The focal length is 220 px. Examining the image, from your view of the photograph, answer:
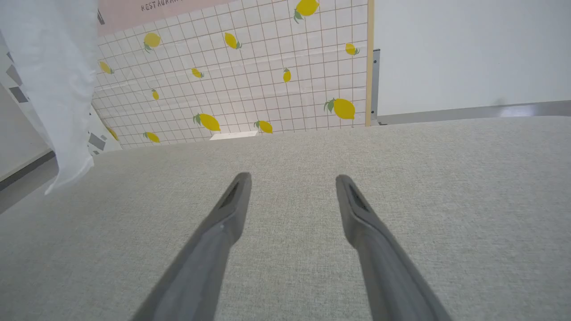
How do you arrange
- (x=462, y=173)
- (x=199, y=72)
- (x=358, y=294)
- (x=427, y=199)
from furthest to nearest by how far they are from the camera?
1. (x=199, y=72)
2. (x=462, y=173)
3. (x=427, y=199)
4. (x=358, y=294)

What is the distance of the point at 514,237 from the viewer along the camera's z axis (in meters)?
0.170

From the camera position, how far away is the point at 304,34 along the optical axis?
29.66 inches

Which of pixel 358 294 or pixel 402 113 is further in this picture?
pixel 402 113

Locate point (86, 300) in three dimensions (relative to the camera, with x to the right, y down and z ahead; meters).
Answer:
(-0.180, 0.126, 0.188)

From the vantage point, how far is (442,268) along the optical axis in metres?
0.161

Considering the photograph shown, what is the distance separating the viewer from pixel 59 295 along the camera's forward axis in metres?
0.196

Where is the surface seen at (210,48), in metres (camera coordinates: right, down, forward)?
(-0.286, -0.426, 0.829)

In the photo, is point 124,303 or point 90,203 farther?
point 90,203

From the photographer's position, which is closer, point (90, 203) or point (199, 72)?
point (90, 203)

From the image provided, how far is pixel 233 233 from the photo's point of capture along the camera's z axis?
0.267 feet

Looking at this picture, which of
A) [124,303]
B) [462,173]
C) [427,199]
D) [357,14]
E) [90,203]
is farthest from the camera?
[357,14]

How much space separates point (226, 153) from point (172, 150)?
0.144m

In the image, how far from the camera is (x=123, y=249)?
229 mm

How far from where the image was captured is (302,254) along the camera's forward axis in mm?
191

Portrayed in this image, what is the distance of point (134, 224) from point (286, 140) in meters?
0.250

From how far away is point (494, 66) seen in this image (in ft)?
2.832

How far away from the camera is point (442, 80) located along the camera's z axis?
36.45 inches

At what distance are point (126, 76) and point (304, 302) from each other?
116.5 cm

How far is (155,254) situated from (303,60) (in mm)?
765

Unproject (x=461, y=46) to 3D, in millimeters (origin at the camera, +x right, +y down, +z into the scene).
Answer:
(695, -454, 845)

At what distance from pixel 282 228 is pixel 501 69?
46.63 inches

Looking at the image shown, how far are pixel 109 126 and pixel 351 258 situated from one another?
137.9cm
